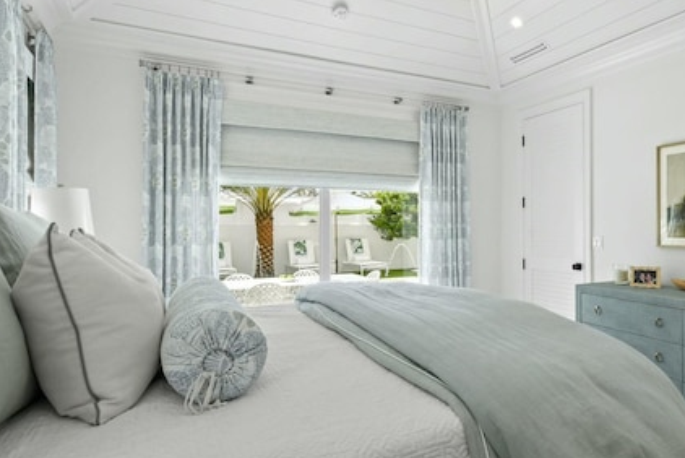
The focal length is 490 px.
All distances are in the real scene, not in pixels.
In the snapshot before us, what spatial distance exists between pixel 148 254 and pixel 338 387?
2740 mm

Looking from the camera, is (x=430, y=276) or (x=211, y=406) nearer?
(x=211, y=406)

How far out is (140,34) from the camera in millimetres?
3557

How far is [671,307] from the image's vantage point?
2.55 meters

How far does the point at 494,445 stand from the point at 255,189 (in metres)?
3.50

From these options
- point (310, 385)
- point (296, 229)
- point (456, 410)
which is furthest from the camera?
point (296, 229)

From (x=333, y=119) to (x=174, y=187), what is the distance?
1377 millimetres

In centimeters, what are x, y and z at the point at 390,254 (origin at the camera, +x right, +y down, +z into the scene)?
(47, 24, 464)

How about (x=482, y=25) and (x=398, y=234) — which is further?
(x=398, y=234)

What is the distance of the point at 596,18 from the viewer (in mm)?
3173

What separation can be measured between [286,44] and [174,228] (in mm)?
1550

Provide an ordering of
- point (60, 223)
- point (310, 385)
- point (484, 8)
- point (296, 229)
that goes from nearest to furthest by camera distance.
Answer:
point (310, 385) < point (60, 223) < point (484, 8) < point (296, 229)

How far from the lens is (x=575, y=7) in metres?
3.19

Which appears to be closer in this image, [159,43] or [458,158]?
[159,43]

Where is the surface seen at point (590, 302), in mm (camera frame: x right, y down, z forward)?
(1664, 497, 3093)

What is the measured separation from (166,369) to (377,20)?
315 centimetres

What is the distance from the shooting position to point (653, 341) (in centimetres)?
264

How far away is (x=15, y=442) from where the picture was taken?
972 millimetres

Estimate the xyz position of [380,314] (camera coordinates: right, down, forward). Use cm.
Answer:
(14, 29, 166)

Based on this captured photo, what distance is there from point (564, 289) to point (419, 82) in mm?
2169

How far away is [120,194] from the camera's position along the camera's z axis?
367cm

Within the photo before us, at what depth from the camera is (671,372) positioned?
2529mm

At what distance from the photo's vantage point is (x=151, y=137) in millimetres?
3687
